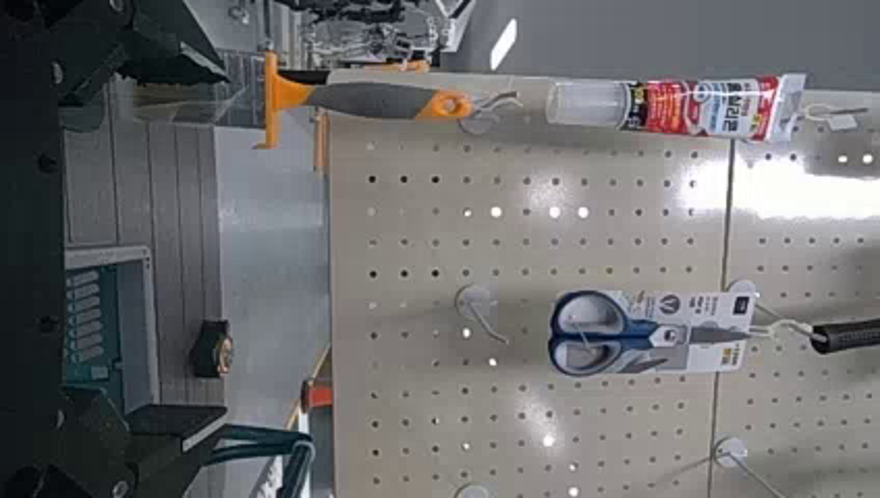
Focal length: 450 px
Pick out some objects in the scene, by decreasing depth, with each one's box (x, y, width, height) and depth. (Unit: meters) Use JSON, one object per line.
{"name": "metal pegboard hook", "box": [714, 438, 73, 60], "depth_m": 0.482}
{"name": "metal pegboard hook", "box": [728, 280, 100, 62], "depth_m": 0.442}
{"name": "metal pegboard hook", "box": [455, 284, 56, 60], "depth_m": 0.430}
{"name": "black handled tool", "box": [812, 320, 68, 35], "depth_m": 0.396}
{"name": "blue handled scissors", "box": [548, 290, 201, 86], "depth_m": 0.358}
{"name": "silicone sealant tube", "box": [546, 75, 259, 68], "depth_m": 0.354}
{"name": "orange and gray scraper", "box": [257, 52, 218, 95], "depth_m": 0.317}

